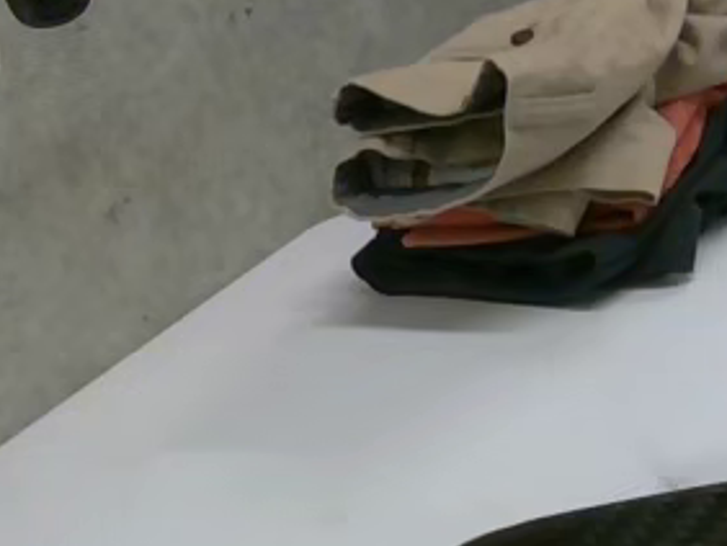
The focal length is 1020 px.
Operator: whether the spot at pixel [176, 279] is farther from the viewer than the spot at pixel [449, 11]
Robot: no
Operator: quick q: the spot at pixel [305, 300] farther from cam than the spot at pixel [712, 451]?
Robot: yes
Operator: How far off is the spot at pixel [663, 475] from whoever took this picture (millimetres)? No need to be exact. Tell me briefly.
Robot: Along the camera's viewing axis, the spot at pixel [663, 475] is 414 mm out.
Operator: Give me the range from the camera to the spot at pixel [135, 225]. (in millimetres) No need to be exact. Tell me briefly.
Robot: Relative to the camera, the spot at pixel [135, 225] sits at a depth of 832 mm.
